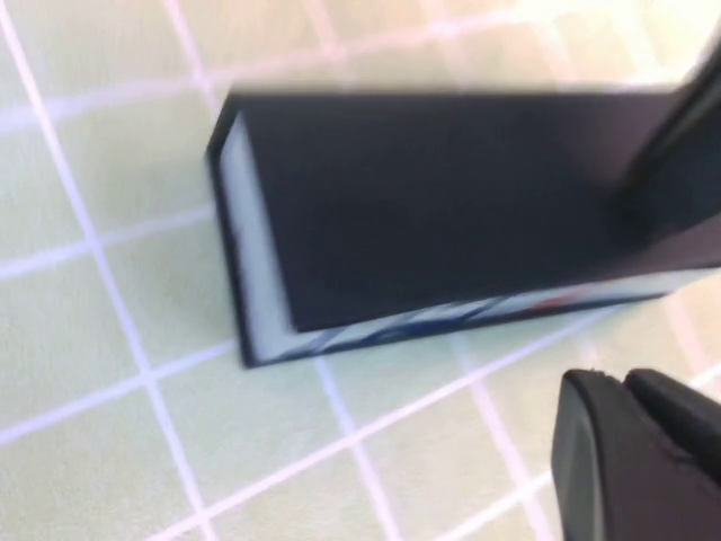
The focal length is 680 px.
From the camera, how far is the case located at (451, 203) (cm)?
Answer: 17.9
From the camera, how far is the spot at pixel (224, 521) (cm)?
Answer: 18.3
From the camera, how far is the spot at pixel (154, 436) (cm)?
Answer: 18.3
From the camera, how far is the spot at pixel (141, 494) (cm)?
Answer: 17.8
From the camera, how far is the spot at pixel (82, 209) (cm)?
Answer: 19.0
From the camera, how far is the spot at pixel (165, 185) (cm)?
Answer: 20.0
